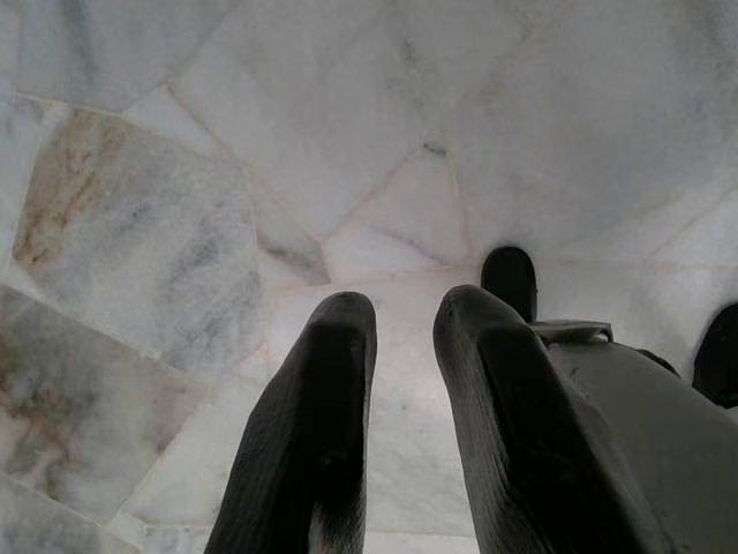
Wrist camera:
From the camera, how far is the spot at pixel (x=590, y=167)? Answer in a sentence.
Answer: The camera's distance to the spot at pixel (x=590, y=167) comes out to 0.620 m.
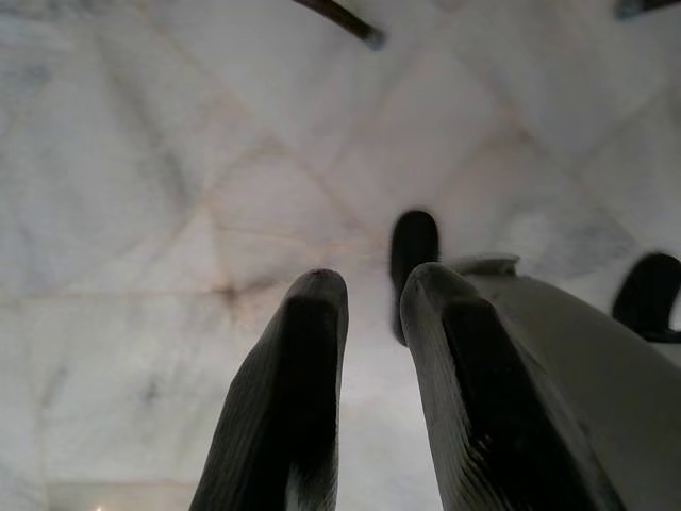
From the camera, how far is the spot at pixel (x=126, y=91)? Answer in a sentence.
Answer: The camera's distance to the spot at pixel (x=126, y=91) comes out to 0.710 m.
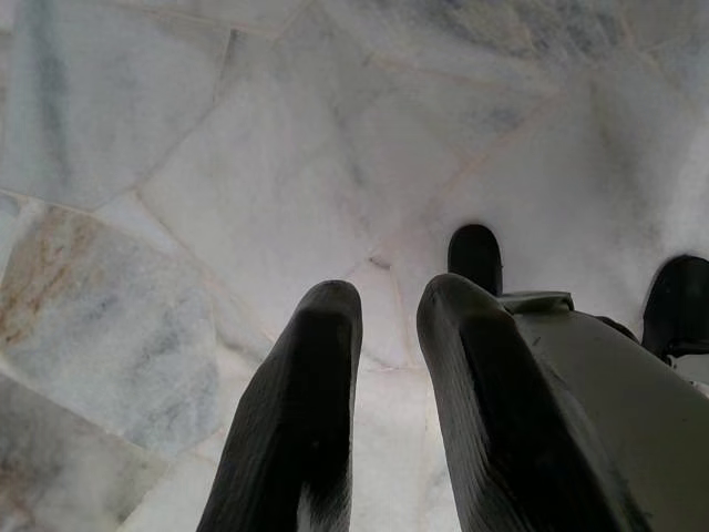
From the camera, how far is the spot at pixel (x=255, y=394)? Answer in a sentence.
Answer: The camera's distance to the spot at pixel (x=255, y=394) comes out to 0.070 m.
